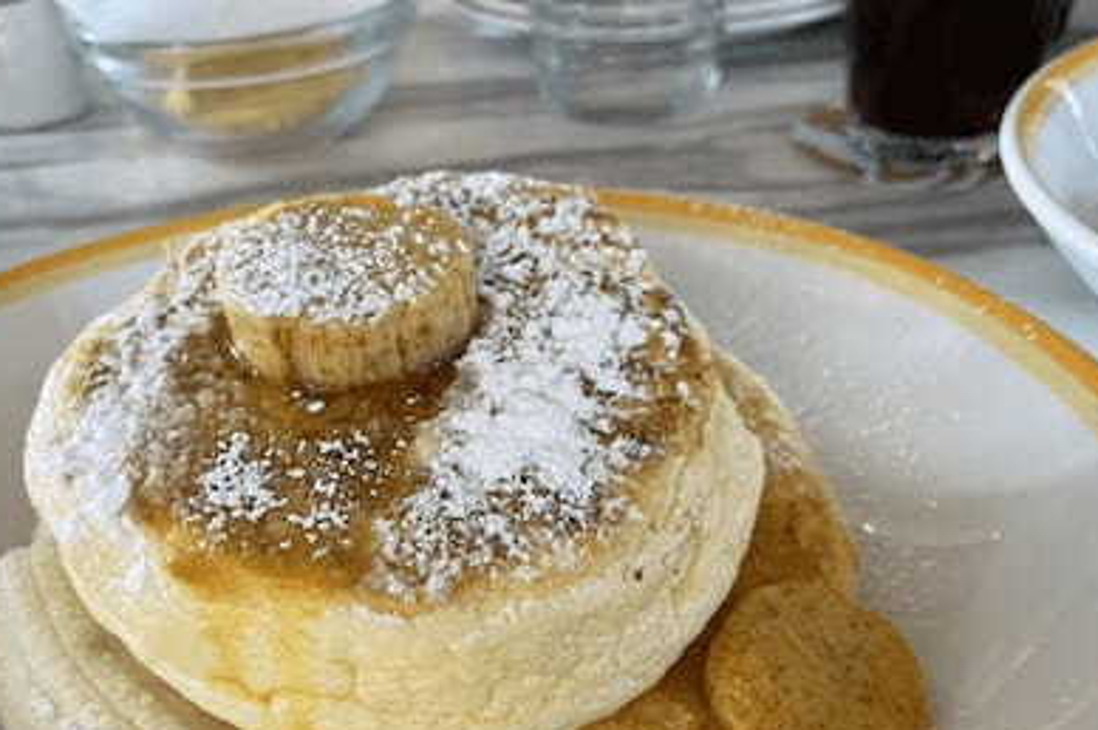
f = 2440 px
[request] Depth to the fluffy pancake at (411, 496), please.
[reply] 359 millimeters
